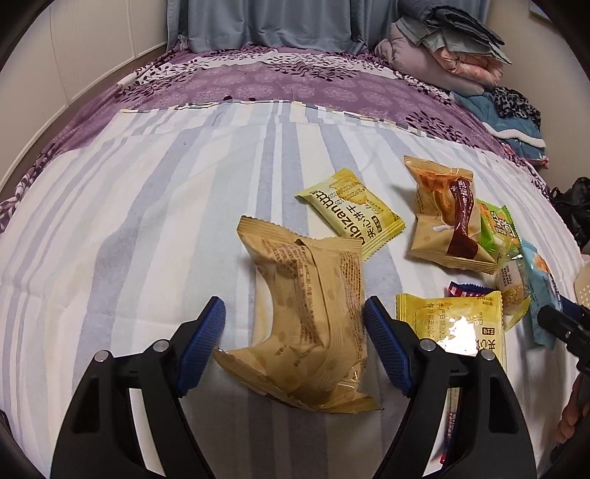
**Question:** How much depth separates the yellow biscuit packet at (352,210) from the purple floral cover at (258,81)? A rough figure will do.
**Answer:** 35 centimetres more distance.

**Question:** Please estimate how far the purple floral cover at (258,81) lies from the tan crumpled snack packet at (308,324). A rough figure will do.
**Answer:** I get 64 centimetres.

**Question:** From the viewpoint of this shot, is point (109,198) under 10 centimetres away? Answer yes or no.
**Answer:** No

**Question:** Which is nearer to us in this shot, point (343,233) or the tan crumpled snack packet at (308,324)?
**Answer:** The tan crumpled snack packet at (308,324) is nearer.

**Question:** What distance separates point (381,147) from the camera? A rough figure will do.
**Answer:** The depth is 25 centimetres.

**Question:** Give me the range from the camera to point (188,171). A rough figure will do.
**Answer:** 20 centimetres.

